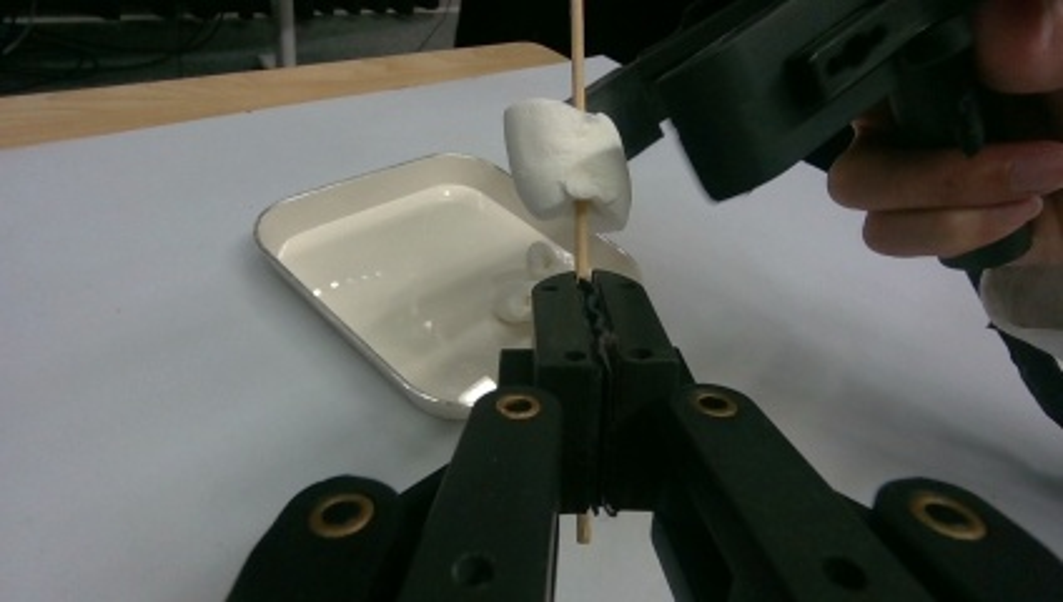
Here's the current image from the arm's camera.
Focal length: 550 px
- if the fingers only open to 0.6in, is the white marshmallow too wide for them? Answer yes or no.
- Yes.
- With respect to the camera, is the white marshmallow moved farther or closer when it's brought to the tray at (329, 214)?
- Farther.
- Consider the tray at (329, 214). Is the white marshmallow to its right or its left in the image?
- Right.
